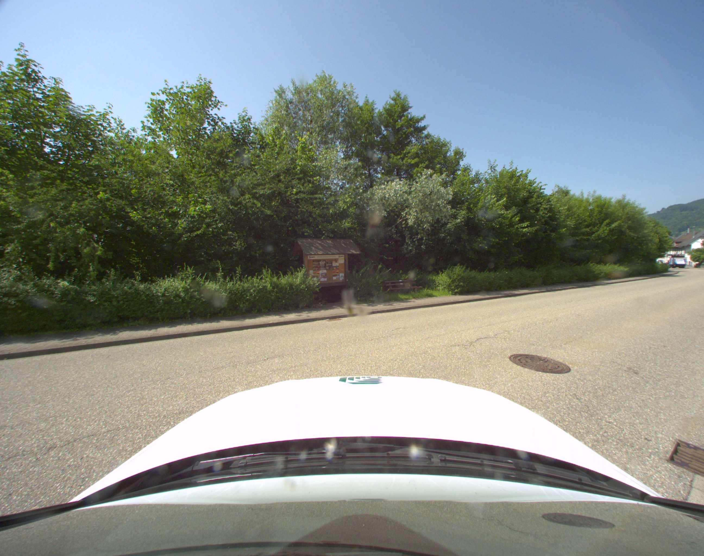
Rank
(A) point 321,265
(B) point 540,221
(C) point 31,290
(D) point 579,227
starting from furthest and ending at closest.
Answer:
1. (D) point 579,227
2. (B) point 540,221
3. (A) point 321,265
4. (C) point 31,290

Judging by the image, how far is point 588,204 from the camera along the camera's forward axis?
3199 centimetres

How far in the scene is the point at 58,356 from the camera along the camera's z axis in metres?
4.83

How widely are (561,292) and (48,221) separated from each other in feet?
70.1

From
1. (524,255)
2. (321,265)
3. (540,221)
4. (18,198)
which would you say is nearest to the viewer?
(18,198)

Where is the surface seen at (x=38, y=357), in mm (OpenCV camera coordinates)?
(-5691, 1441, 4716)

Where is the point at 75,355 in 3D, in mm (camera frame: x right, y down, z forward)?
(-5166, 1441, 4839)

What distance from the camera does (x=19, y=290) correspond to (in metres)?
5.78

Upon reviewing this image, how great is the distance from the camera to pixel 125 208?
7.85 metres

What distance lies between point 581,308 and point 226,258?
1334 cm

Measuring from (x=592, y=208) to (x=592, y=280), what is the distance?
1263 cm

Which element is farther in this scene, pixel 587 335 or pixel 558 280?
pixel 558 280

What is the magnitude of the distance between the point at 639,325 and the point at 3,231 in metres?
16.1

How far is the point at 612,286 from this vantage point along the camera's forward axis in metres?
19.5

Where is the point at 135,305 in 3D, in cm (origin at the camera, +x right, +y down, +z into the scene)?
(-573, 74, 682)

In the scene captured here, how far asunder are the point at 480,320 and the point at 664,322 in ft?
15.9

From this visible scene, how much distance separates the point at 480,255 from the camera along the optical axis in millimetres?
18386

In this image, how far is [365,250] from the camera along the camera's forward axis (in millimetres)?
14468

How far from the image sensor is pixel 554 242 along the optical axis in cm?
2107

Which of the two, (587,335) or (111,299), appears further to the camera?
(111,299)

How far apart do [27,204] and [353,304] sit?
29.6ft

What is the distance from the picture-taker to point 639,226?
1279 inches

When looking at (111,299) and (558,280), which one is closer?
(111,299)
